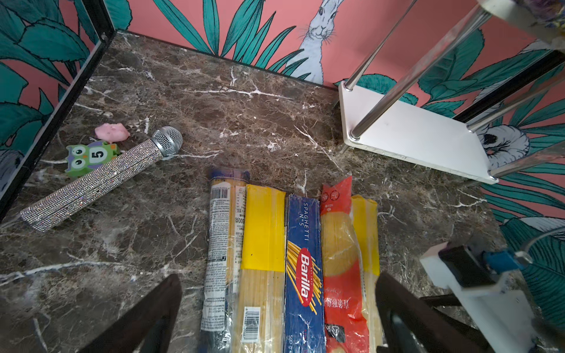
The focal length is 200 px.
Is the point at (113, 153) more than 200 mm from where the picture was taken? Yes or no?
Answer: yes
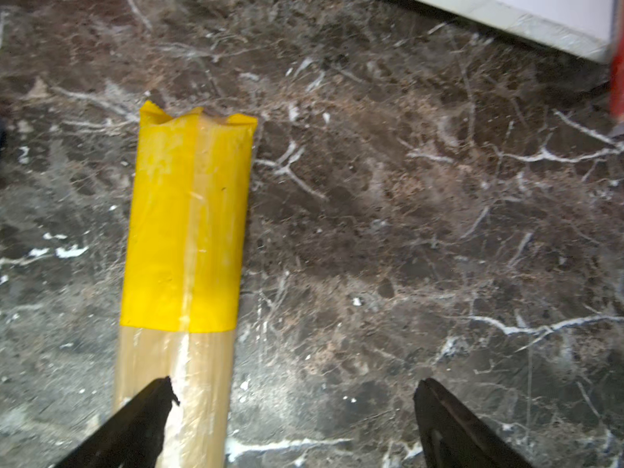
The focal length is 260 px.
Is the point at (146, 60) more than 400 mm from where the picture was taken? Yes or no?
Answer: no
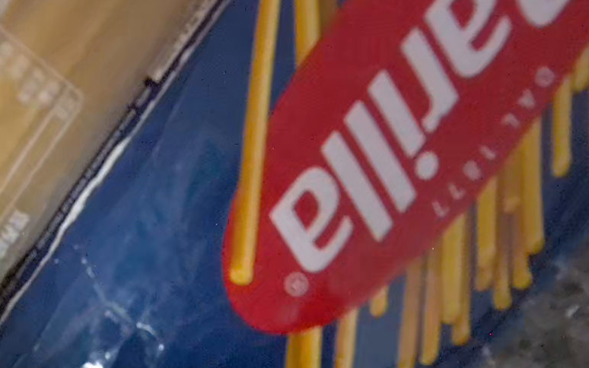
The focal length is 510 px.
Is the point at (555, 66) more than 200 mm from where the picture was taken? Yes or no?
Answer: no
